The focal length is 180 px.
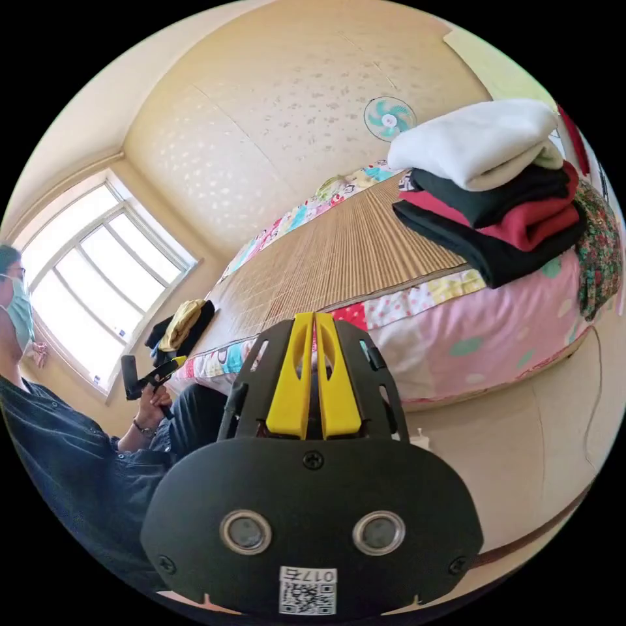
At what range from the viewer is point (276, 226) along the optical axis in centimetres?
167.4

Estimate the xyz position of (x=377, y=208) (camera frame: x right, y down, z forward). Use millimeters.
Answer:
(253, -428, 605)

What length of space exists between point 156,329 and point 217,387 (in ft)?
2.44

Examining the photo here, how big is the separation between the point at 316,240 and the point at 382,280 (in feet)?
1.57

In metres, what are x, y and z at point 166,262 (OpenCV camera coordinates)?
(-1.953, -0.771, 1.921)

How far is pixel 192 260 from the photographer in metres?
2.07

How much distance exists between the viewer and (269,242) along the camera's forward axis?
1.34 metres

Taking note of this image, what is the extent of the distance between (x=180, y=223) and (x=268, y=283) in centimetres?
234.9

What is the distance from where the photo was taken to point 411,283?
300 mm

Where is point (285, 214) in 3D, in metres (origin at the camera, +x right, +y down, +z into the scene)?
(-0.303, -1.182, 1.838)

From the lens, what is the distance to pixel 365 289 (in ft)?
1.18

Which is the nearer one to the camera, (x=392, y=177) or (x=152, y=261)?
(x=392, y=177)

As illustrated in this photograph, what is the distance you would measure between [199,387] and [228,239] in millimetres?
2114

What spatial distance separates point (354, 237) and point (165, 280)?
94.62 inches

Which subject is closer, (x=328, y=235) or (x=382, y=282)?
(x=382, y=282)

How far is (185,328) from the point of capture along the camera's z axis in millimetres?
860

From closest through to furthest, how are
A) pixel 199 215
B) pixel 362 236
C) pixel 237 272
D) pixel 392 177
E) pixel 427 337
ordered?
1. pixel 427 337
2. pixel 362 236
3. pixel 392 177
4. pixel 237 272
5. pixel 199 215

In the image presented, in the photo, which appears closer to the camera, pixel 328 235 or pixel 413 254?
pixel 413 254

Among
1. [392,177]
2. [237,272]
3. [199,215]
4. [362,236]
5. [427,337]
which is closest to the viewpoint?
[427,337]

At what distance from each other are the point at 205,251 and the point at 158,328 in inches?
66.15

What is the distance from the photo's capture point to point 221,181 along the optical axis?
157.5cm

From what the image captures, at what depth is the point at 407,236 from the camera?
0.40 meters

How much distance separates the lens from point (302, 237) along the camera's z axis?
89.0 cm
